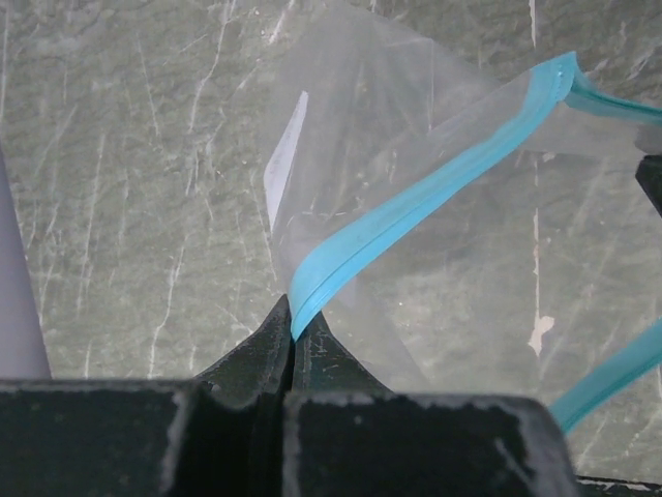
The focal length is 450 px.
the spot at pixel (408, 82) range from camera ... 33.4cm
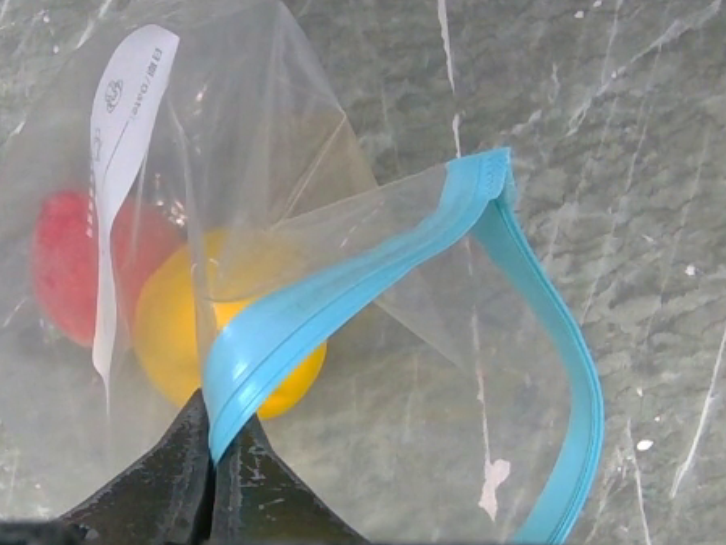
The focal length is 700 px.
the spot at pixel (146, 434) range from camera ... 34.5cm
